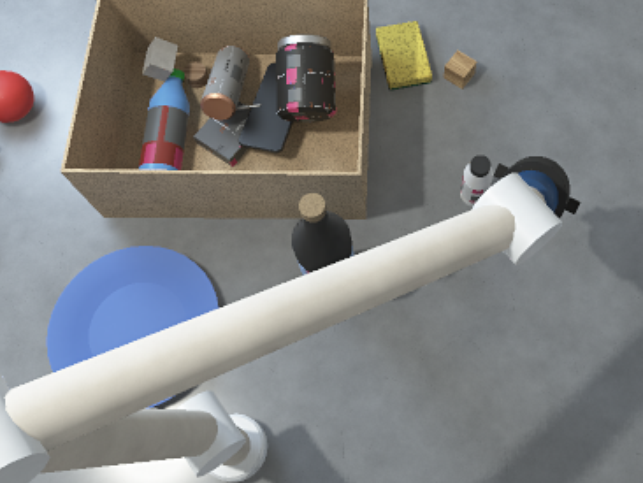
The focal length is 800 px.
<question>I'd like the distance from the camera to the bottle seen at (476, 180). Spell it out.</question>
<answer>One hundred fifteen centimetres.</answer>
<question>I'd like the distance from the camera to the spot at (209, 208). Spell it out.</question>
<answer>One hundred twenty-three centimetres.</answer>
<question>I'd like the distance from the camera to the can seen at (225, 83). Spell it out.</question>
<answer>One hundred twenty-four centimetres.</answer>
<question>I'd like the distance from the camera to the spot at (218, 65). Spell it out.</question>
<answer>One hundred twenty-seven centimetres.</answer>
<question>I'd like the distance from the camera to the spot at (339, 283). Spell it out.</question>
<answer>Sixty-eight centimetres.</answer>
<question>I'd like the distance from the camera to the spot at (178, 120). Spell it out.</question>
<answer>One hundred twenty-seven centimetres.</answer>
